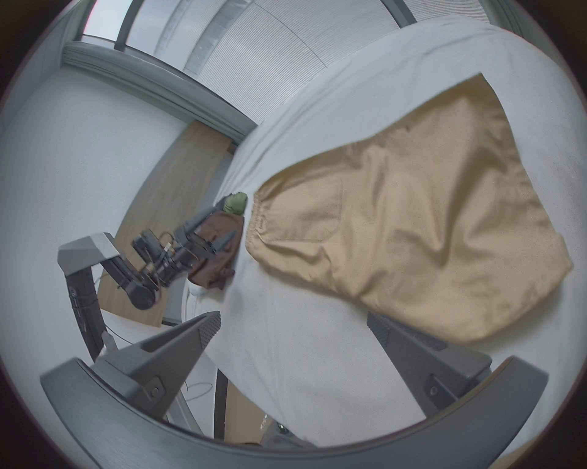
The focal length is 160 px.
please estimate depth for the spot at pixel (252, 126) Answer: About 1150 millimetres.
What depth does the camera see the spot at pixel (315, 124) at? Answer: About 412 millimetres.
What's the depth of the spot at pixel (194, 165) in this frame? Answer: About 982 millimetres.
